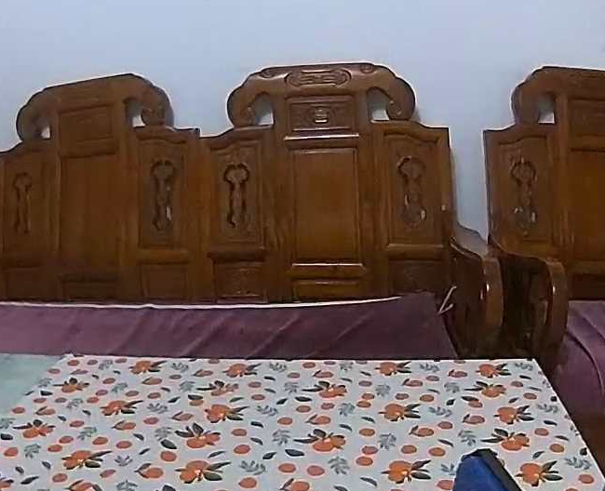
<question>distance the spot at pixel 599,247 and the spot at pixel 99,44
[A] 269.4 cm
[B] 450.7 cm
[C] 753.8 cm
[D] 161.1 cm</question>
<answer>D</answer>
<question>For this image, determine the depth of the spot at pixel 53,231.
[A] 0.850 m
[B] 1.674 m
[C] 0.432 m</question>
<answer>B</answer>
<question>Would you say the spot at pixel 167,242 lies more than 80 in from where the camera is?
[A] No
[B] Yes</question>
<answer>A</answer>
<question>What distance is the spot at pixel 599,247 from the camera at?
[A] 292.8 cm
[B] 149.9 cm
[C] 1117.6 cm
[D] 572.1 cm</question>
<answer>B</answer>
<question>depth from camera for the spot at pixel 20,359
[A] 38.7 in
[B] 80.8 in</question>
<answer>A</answer>
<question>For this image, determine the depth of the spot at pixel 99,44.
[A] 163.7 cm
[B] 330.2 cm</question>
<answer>A</answer>
